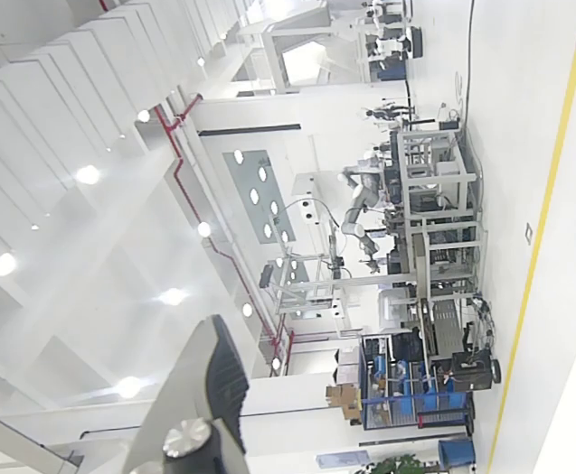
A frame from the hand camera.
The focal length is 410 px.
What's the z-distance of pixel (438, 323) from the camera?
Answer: 4476 millimeters
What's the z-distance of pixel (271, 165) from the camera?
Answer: 6906 millimeters
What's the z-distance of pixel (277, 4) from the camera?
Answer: 6851 millimeters
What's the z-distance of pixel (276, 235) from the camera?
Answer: 7070 millimeters
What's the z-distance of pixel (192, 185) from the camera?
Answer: 6702 millimeters
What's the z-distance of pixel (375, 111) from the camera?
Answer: 6067 millimeters
